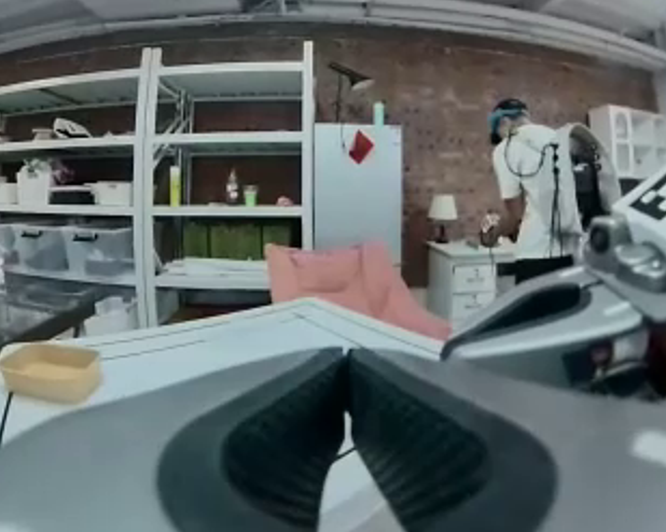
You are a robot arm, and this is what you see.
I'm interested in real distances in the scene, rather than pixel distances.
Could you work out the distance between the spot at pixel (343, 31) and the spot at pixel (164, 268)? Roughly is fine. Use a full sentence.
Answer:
From the spot at pixel (343, 31) to the spot at pixel (164, 268) it is 229cm.
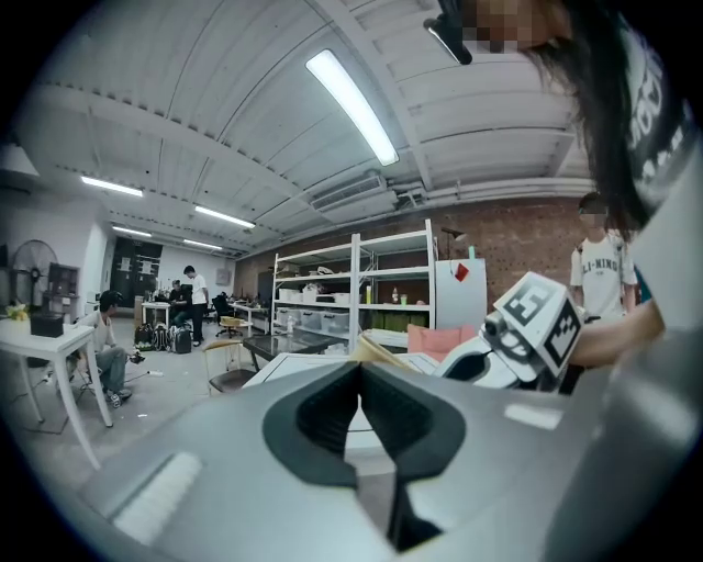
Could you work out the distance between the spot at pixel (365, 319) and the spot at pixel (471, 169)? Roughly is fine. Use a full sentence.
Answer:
From the spot at pixel (365, 319) to the spot at pixel (471, 169) it is 285cm.
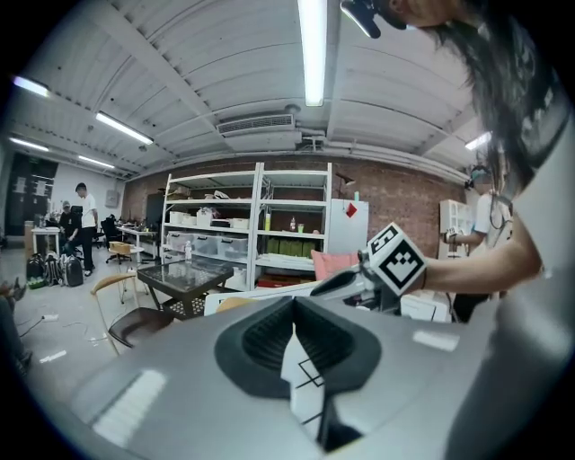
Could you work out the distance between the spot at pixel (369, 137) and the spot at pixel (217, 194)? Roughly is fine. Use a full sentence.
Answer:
From the spot at pixel (369, 137) to the spot at pixel (217, 194) it is 298cm.
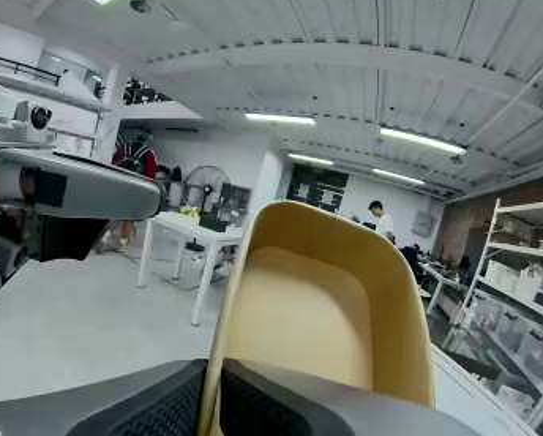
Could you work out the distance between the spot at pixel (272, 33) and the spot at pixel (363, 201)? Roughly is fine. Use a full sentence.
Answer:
From the spot at pixel (272, 33) to the spot at pixel (363, 201) it is 477cm.
